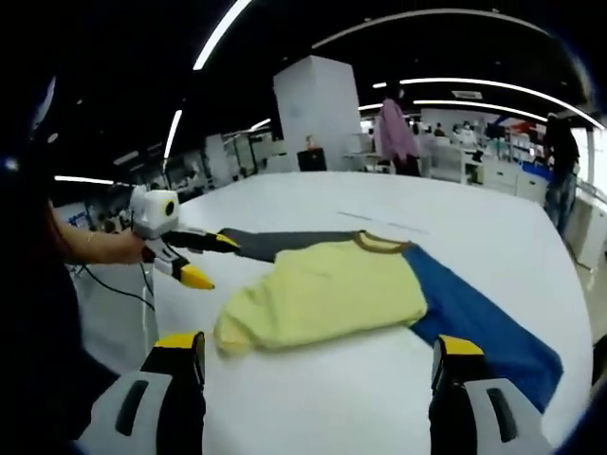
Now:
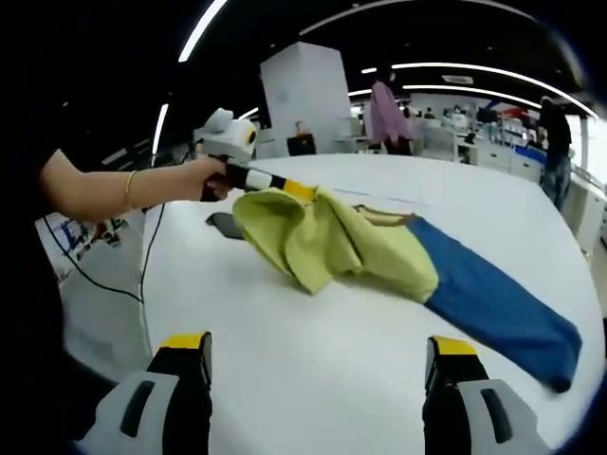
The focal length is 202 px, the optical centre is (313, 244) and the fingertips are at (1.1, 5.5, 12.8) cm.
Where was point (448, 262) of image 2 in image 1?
[437, 290]
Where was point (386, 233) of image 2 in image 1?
[382, 261]
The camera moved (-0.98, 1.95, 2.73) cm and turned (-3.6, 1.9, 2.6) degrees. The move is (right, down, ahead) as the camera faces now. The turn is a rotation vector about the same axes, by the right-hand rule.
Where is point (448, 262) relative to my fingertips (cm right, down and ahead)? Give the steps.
Same point in image 1: (437, 290)
Lens distortion: too large to triangulate
Estimated depth ~ 23.5 cm
Right of the camera ~ 18.6 cm
Down from the camera ~ 2.5 cm
From the fingertips = (right, down, depth) - fingertips = (18.6, 2.5, 23.5) - (1.1, 5.5, 12.8) = (17.5, -3.0, 10.7) cm
Between the fingers? no
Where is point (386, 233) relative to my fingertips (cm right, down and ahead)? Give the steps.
Same point in image 1: (382, 261)
Lens distortion: small
Corrected for the turn = (382, 261) rotated by (3.6, -1.9, -2.6) degrees = (375, 245)
Shift in y = 245 - 233 = 12 px
Pixels from centre = 245 - 244 = 1 px
Depth = (focal length * move down - pixels from centre * move ahead) / shift = (202 * 1.95 - 1 * 2.73) / 12 = (393.9 - 2.73) / 12 = 391.17 / 12 = 32.6 cm
Right of the camera ~ 12.3 cm
Down from the camera ~ -1.8 cm
From the fingertips = (right, down, depth) - fingertips = (12.3, -1.8, 32.6) - (1.1, 5.5, 12.8) = (11.2, -7.3, 19.8) cm
Between the fingers? no
